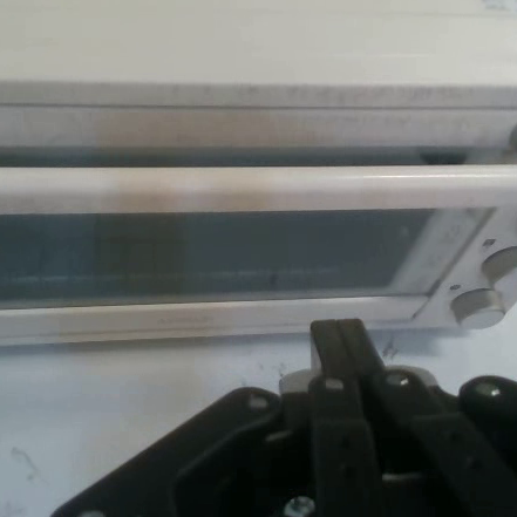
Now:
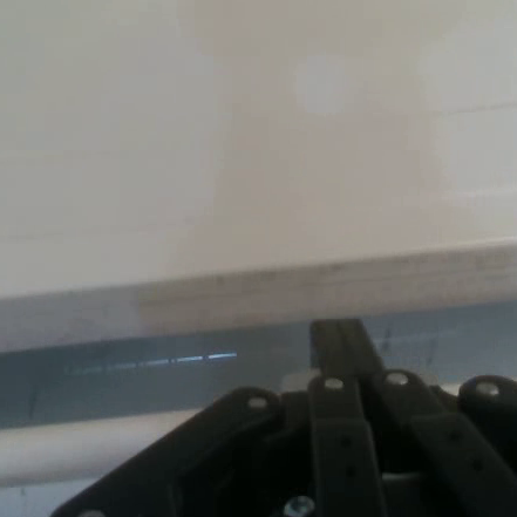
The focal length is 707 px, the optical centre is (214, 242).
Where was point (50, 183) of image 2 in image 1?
[60, 22]
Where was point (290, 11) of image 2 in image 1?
out of view
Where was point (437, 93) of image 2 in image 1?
[321, 4]
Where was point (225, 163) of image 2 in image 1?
[181, 25]
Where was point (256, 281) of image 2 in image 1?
[198, 96]
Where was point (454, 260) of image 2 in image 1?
[325, 97]
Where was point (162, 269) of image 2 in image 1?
[137, 76]
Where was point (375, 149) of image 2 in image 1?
[280, 29]
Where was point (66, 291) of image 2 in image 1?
[70, 82]
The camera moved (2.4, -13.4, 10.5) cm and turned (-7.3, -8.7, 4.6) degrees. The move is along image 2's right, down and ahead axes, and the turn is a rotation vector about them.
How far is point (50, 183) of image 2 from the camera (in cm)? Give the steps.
In image 1: (60, 22)
Lens distortion: small
Without the rotation = (60, 22) rotated by (7.3, 8.7, -4.6) degrees = (144, -66)
Shift in y = -66 - 183 = -249 px
Pixels from centre = -66 - 242 = -308 px
Depth = (focal length * move down - pixels from centre * move ahead) / shift = (707 * (-13.4) - (-308) * 10.5) / (-249) = (-9473.8 - (-3234)) / (-249) = -6239.8 / (-249) = 25.1 cm
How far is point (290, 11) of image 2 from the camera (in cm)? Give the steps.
In image 1: out of view, so can't triangulate
Depth by eye ≈ 28.1 cm
